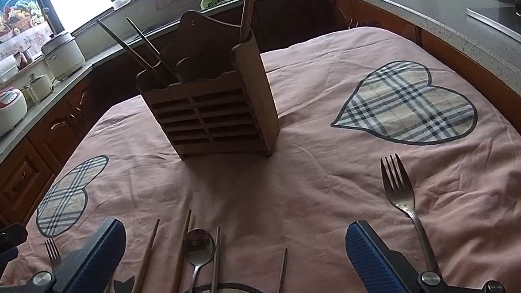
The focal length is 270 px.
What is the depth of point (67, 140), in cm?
120.5
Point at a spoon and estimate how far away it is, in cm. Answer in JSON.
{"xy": [200, 248], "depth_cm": 24.4}
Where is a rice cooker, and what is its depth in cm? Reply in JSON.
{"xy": [64, 58], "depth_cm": 147.1}
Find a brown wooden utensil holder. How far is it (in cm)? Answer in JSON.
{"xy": [222, 106], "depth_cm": 29.5}
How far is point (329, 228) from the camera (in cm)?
21.4
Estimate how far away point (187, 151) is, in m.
0.366
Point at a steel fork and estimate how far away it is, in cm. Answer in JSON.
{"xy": [396, 182], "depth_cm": 21.8}
